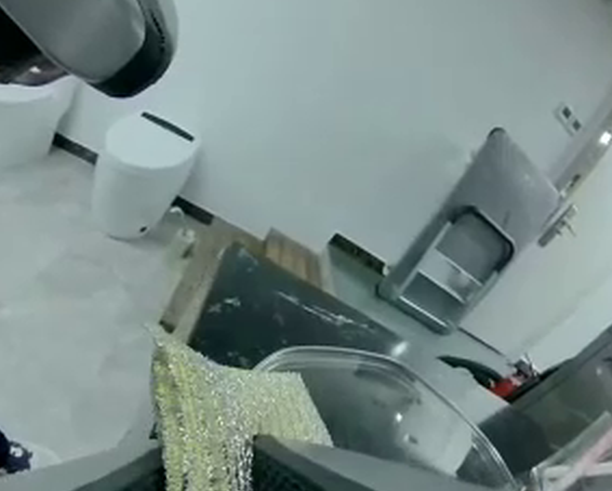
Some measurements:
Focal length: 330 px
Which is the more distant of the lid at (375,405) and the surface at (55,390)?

surface at (55,390)

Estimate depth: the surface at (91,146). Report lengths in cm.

164.5

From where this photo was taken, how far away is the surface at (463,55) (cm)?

160.1

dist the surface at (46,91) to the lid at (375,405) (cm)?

190.7

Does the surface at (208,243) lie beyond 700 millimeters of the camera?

Yep.

